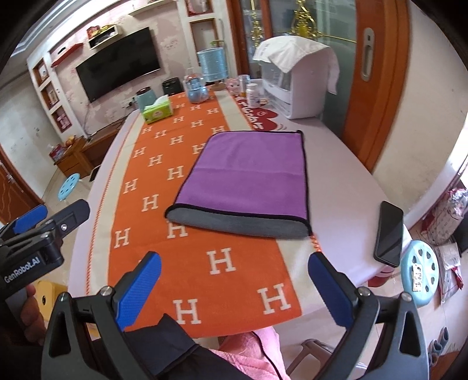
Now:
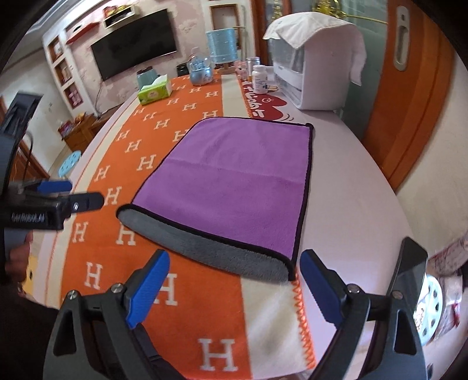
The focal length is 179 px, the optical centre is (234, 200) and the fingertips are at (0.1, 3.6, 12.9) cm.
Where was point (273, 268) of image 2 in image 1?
[297, 228]
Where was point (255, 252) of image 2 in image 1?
[284, 219]
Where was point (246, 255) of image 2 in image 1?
[278, 222]
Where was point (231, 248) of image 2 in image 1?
[267, 220]
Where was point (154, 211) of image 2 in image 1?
[202, 206]
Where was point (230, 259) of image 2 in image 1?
[268, 228]
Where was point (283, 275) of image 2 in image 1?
[305, 232]
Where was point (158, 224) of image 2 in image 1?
[208, 214]
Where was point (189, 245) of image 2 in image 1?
[236, 224]
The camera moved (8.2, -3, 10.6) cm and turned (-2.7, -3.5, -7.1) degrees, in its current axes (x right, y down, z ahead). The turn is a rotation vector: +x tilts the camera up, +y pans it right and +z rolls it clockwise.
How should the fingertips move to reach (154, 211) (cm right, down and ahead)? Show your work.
Same point in image 1: (202, 206)
Lens distortion: too large to triangulate
Estimated depth ~ 28.0 cm
Right of the camera ~ -13.4 cm
Down from the camera ~ 1.8 cm
Offset = (right, down, depth) - fingertips = (-13.4, 1.8, 28.0) - (0.1, 3.6, 12.9) = (-13.5, -1.8, 15.1) cm
Is that point where the fingertips would close? no
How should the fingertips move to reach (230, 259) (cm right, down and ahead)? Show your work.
Same point in image 1: (268, 228)
Lens distortion: small
With the camera's turn undone = (268, 228) rotated by (2.7, 3.5, 7.1) degrees = (276, 224)
Parallax in x = 276 - 230 = 46 px
Pixels from centre = 276 - 234 = 42 px
Depth = (focal length * move right - pixels from centre * move ahead) / parallax = (179 * 8.2 - 42 * 10.6) / 46 = (1467.8 - 445.2) / 46 = 1022.6 / 46 = 22.2 cm
Right of the camera ~ -0.5 cm
Down from the camera ~ 7.6 cm
Offset = (right, down, depth) - fingertips = (-0.5, 7.6, 22.2) - (0.1, 3.6, 12.9) = (-0.6, 4.0, 9.3) cm
Is that point where the fingertips would close? no
